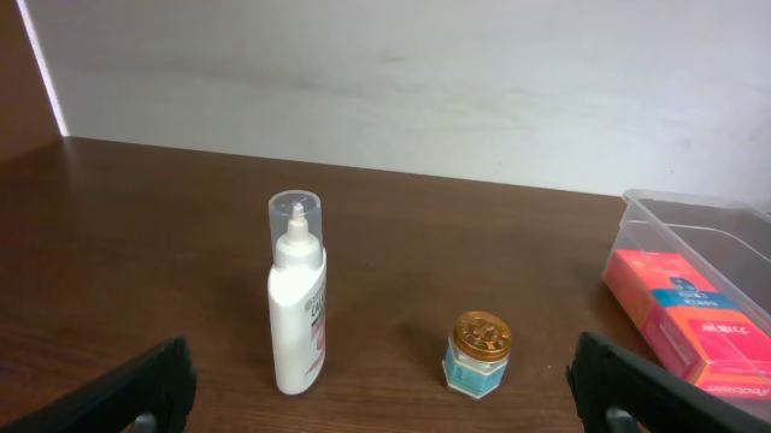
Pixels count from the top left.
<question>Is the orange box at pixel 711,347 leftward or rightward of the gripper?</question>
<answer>right</answer>
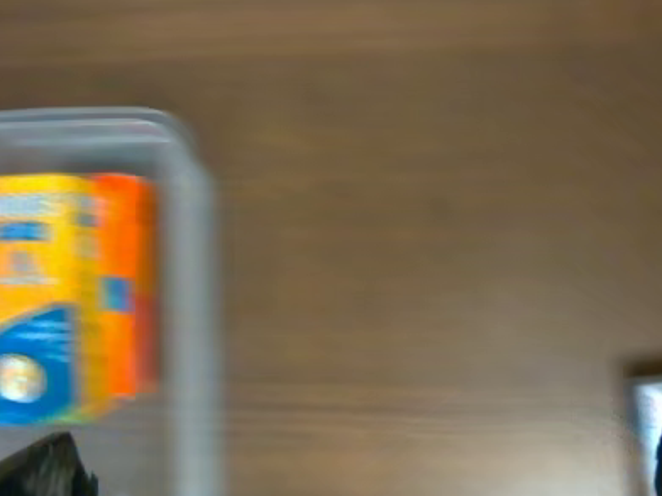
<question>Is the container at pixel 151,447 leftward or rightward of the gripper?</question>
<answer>left</answer>
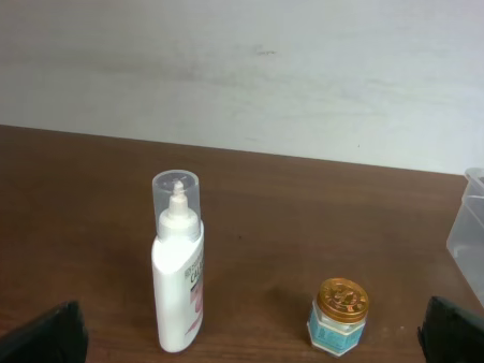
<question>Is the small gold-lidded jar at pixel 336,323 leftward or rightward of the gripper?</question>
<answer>right</answer>
